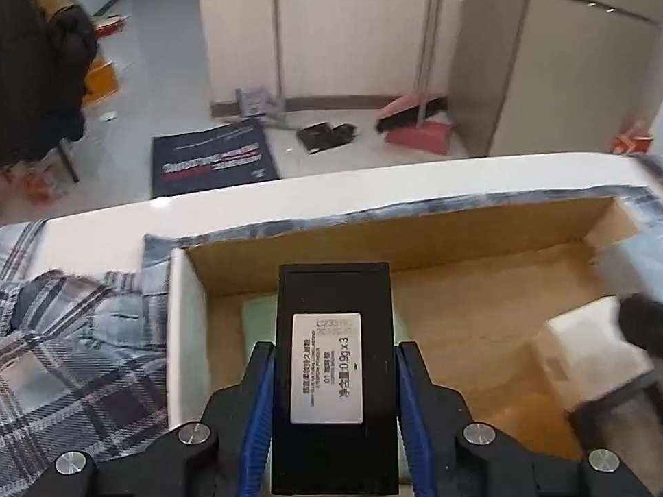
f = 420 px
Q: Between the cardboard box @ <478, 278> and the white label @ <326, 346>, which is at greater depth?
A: The farther one is the cardboard box.
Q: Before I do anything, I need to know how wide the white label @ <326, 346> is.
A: About 1.9cm across.
